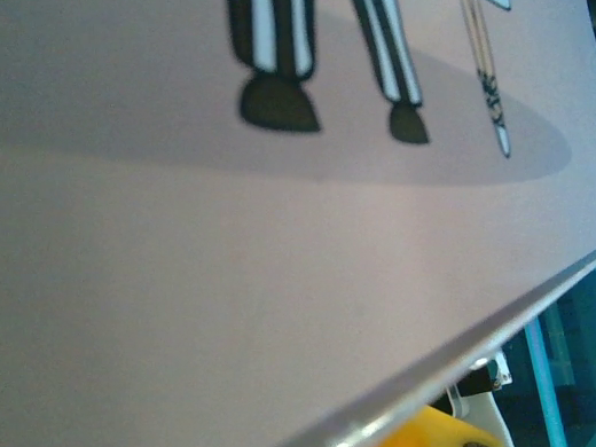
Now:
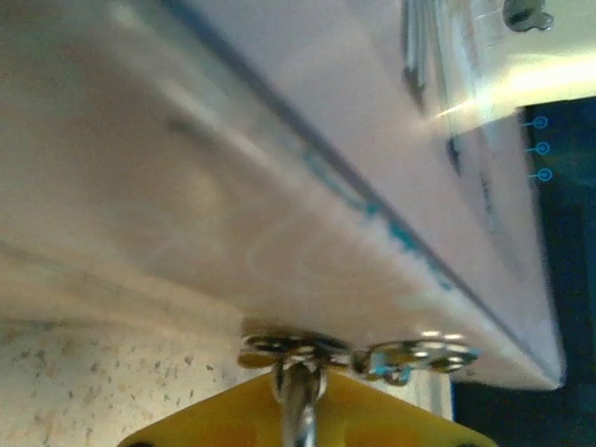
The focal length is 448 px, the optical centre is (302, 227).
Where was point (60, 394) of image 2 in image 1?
out of view
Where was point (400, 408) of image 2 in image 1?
on the gripper
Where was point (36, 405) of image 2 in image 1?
out of view
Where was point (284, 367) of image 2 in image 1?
moved
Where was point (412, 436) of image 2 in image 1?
on the gripper
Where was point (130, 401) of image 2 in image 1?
out of view
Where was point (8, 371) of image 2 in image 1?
out of view
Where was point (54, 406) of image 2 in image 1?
out of view
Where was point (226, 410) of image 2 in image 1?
on the gripper
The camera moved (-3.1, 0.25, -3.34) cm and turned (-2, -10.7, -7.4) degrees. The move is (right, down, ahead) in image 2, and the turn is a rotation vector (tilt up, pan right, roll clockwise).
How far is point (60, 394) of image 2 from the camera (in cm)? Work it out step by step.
Match in image 1: out of view, so can't triangulate
Depth by eye ≈ 11.4 cm
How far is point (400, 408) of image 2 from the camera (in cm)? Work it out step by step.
Match in image 1: it moves with the camera, so can't triangulate
Depth by eye ≈ 7.1 cm
